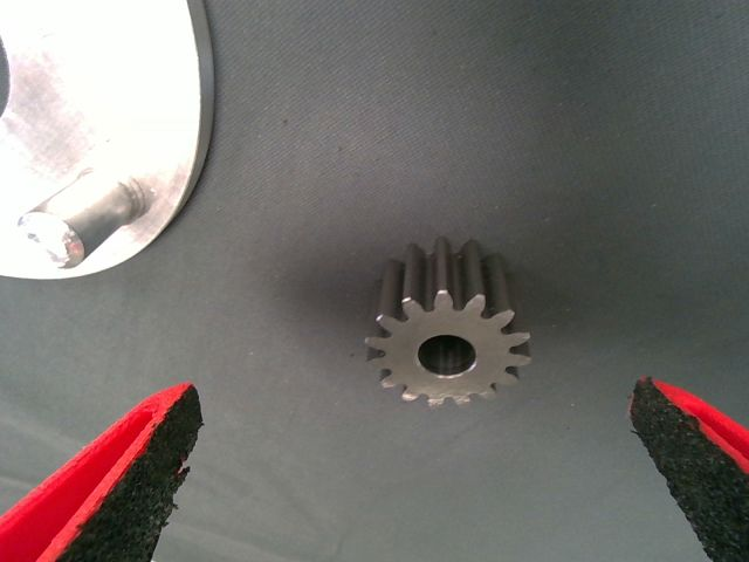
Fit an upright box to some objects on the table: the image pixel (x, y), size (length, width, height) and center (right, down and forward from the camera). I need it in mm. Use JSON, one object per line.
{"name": "metal gear", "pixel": [444, 317], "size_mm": [40, 39, 24], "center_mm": [19, 11, 126]}

